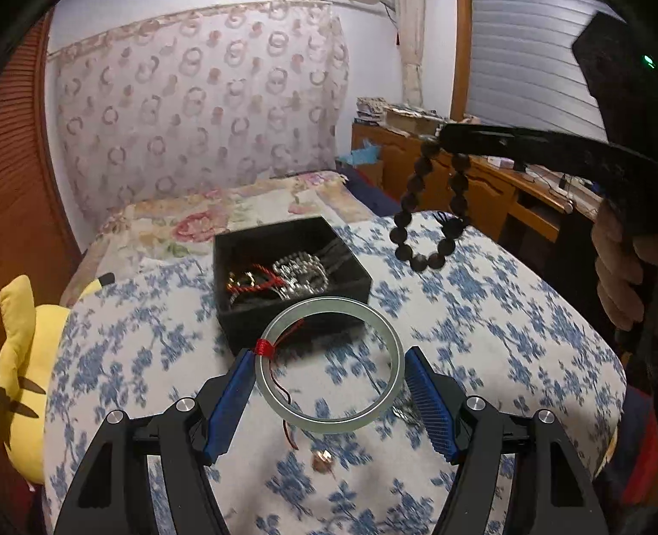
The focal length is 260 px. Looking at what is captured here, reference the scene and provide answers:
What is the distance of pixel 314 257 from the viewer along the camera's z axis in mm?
312

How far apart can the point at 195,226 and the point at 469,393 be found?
1.088m

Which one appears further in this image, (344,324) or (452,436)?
(344,324)

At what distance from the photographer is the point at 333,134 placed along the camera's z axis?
2.027 meters

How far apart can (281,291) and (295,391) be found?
4.25 inches

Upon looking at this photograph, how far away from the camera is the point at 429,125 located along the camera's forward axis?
1545 millimetres

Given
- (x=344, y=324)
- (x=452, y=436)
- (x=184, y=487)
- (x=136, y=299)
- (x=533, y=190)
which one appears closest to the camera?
(x=184, y=487)

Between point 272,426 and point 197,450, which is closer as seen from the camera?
point 197,450

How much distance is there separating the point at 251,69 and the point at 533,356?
2.145 m

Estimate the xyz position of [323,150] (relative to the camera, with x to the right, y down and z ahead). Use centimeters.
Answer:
(-4.6, -99.4, 207.9)

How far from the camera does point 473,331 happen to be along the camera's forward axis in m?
0.244

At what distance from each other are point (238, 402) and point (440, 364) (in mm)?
190

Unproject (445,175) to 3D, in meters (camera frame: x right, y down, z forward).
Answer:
(0.696, -0.561, 1.408)

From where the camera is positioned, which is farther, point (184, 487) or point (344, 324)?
point (344, 324)

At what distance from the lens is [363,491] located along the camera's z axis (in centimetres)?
12.6

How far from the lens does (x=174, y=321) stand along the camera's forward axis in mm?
241

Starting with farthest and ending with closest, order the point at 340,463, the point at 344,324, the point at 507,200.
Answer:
1. the point at 507,200
2. the point at 344,324
3. the point at 340,463

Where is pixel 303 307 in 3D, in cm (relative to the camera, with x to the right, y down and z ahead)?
(-1.3, 2.0, 13.4)

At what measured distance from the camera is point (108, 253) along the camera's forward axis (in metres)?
0.760

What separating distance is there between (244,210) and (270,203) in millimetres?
122

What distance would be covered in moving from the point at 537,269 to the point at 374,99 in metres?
1.885

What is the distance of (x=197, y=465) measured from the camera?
1.84 inches

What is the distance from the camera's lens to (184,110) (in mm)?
1415
